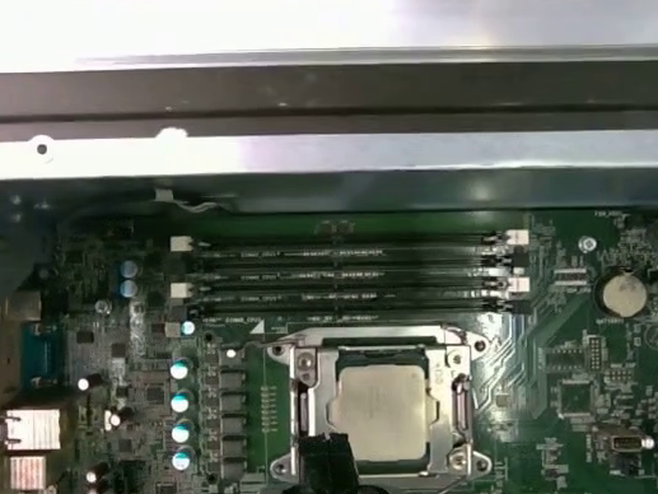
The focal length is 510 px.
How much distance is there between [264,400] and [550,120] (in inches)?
7.19

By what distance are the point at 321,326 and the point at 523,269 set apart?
3.65 inches

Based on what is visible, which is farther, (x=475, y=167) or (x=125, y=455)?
(x=125, y=455)

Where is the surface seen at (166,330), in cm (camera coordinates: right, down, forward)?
(-7.5, 3.9, 22.8)

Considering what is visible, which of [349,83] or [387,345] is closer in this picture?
[349,83]

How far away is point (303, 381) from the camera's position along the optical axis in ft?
0.756

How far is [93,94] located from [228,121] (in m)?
0.024

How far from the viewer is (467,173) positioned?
9.4cm

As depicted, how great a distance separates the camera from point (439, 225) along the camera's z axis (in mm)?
239

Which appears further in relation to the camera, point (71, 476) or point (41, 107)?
point (71, 476)

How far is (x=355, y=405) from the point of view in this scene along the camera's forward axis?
227 mm

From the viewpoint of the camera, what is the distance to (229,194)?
206mm

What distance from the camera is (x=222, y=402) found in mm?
224

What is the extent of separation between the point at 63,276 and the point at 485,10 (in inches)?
9.89

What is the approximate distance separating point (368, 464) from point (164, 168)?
0.186 meters

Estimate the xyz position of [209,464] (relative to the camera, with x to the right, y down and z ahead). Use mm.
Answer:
(-56, 101, 228)

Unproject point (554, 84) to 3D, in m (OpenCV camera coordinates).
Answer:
(0.038, -0.028, 0.089)

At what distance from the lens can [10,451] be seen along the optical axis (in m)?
0.199

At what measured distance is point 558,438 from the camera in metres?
0.240

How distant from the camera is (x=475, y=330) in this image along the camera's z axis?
0.784 ft

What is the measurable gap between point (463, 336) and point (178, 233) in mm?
140
